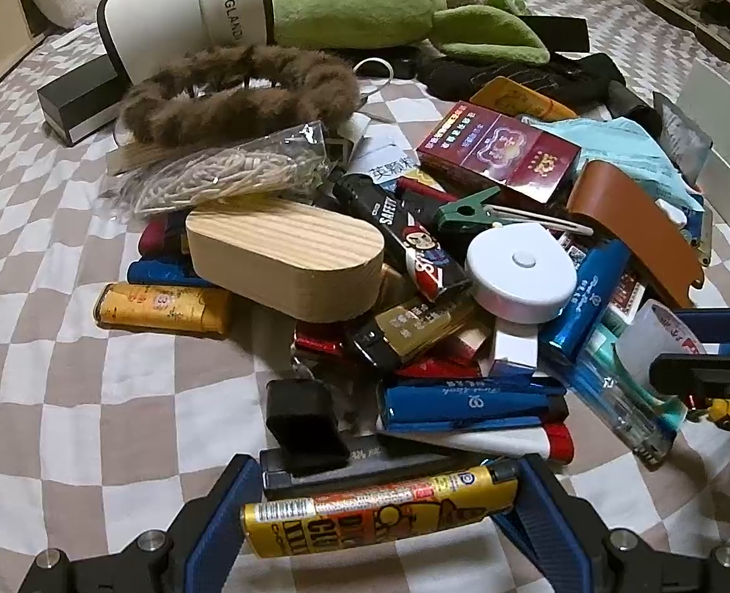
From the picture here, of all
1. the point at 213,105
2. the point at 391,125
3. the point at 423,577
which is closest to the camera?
the point at 423,577

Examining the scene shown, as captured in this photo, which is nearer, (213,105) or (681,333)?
(681,333)

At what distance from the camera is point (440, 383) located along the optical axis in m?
0.141

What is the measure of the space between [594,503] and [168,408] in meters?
0.187

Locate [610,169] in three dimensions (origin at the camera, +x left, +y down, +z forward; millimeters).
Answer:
(-140, -80, 191)

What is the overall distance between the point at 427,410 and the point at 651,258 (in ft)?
0.517

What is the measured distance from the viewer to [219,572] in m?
0.067

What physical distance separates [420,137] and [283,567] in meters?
0.274

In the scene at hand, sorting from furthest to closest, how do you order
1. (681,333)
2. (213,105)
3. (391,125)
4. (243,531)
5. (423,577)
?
(391,125) → (213,105) → (681,333) → (423,577) → (243,531)

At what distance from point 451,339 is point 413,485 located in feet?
0.272

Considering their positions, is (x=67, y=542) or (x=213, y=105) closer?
(x=67, y=542)

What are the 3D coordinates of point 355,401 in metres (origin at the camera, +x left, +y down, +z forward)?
(0.003, 0.039, 0.144)

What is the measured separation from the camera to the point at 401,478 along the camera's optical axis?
13.6 centimetres

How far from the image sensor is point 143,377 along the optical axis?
0.517 feet

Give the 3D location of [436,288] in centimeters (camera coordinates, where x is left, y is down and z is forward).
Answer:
(-2.7, -0.3, 15.2)

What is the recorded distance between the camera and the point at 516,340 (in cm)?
15.8

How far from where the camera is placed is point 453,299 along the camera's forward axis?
6.46 inches

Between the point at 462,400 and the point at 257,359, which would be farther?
the point at 257,359

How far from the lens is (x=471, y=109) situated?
0.769 ft

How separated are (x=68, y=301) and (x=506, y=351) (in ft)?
0.758

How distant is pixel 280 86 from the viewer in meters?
0.254

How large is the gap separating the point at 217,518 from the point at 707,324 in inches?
8.77

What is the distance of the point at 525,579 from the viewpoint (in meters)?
0.112
